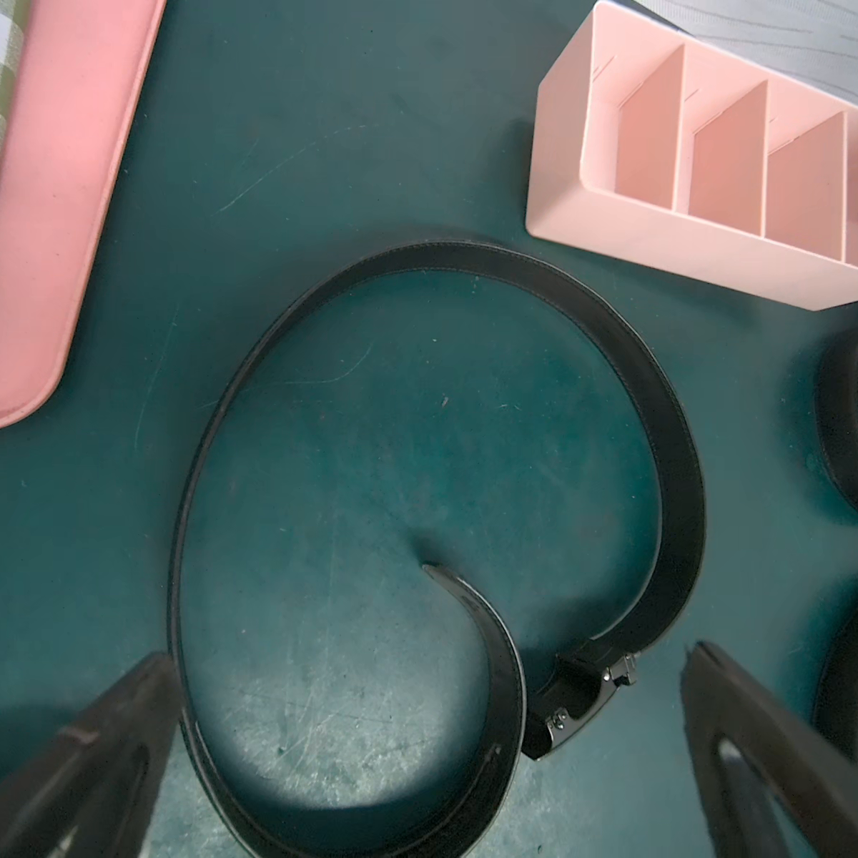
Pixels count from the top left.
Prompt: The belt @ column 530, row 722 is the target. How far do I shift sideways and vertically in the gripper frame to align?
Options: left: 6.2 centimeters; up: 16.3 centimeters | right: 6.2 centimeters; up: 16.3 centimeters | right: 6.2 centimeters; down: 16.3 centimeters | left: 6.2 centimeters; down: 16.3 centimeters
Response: right: 6.2 centimeters; down: 16.3 centimeters

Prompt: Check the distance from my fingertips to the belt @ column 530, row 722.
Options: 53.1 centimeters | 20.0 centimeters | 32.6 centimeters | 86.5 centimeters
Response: 20.0 centimeters

